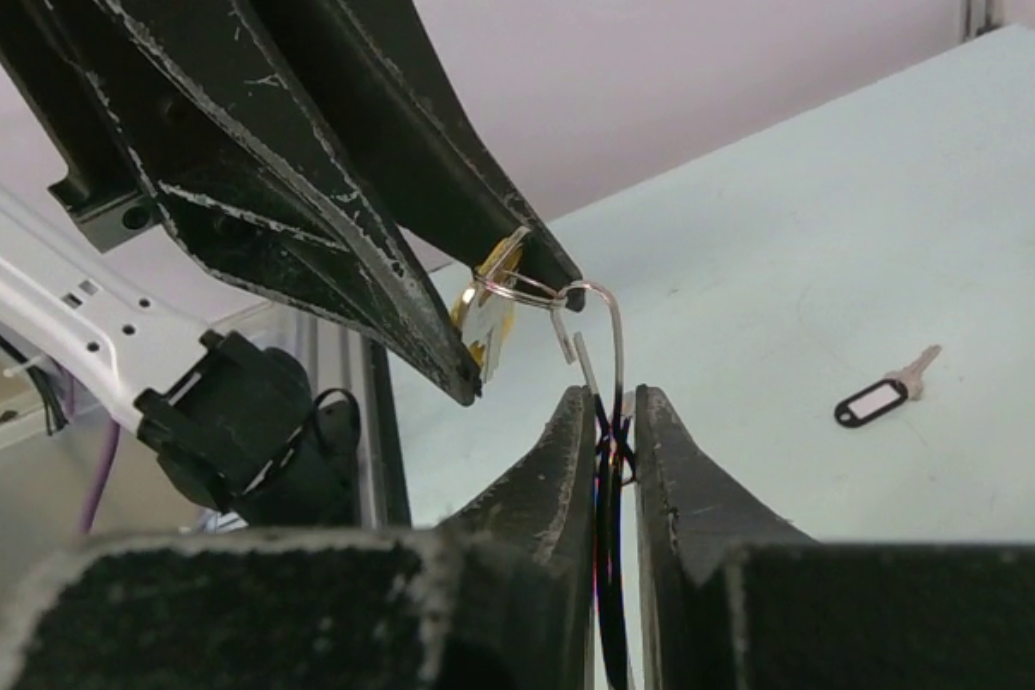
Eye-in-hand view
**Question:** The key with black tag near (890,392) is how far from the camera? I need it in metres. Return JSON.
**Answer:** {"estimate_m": 0.461}

